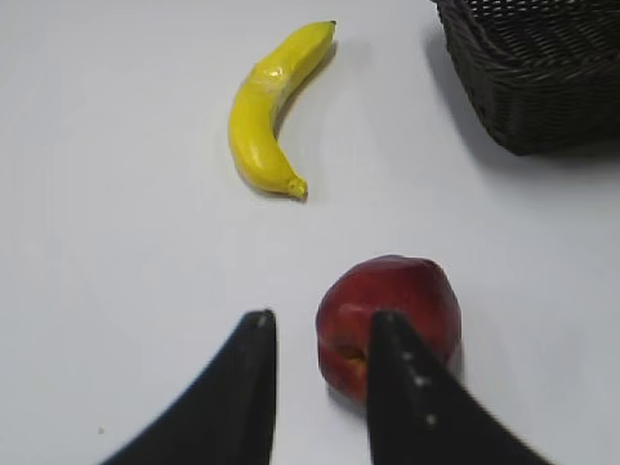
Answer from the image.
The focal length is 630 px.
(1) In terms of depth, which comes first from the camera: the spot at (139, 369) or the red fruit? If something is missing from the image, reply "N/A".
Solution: Looking at the spot at (139, 369) and the red fruit, what sits nearer the lens is the red fruit.
